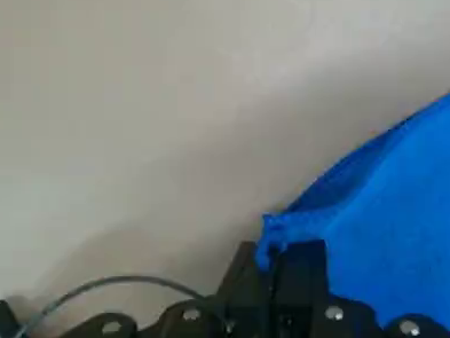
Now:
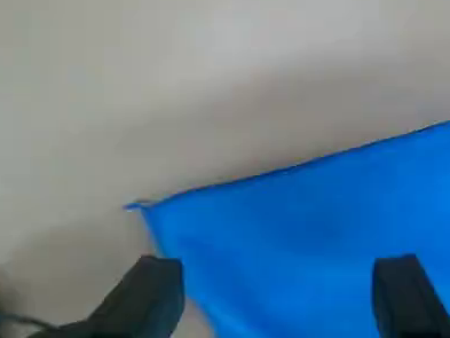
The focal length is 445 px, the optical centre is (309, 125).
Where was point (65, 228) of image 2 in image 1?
[113, 234]
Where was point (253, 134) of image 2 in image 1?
[345, 58]
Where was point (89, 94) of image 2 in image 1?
[115, 44]
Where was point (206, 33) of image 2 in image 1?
out of view
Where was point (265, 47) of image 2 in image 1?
out of view
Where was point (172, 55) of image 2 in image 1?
out of view
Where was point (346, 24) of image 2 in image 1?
out of view
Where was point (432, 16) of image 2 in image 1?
out of view
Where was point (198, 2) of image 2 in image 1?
out of view
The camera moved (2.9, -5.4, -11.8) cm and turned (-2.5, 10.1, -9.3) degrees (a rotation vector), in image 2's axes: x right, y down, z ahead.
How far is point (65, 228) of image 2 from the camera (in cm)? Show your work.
Match in image 1: (113, 234)
Lens distortion: small
Corrected for the turn = (113, 234) rotated by (2.5, -10.1, 9.3) degrees = (-3, 181)
Disparity in x = -3 − 65 = -68 px
Pixels from centre = -3 − 309 = -312 px
Depth = (focal length × move right − pixels from centre × move ahead) / disparity = (445 × 2.9 − (-312) × (-11.8)) / (-68) = (1290.5 − 3681.6) / (-68) = -2391.1 / (-68) = 35.2 cm
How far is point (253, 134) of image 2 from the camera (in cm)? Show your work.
Match in image 1: (345, 58)
Lens distortion: small
Corrected for the turn = (345, 58) rotated by (2.5, -10.1, 9.3) degrees = (279, 38)
Disparity in y = 38 − 134 = -96 px
Pixels from centre = 38 − 125 = -87 px
Depth = (focal length × move down − pixels from centre × move ahead) / disparity = (445 × (-5.4) − (-87) × (-11.8)) / (-96) = (-2403 − 1026.6) / (-96) = -3429.6 / (-96) = 35.7 cm
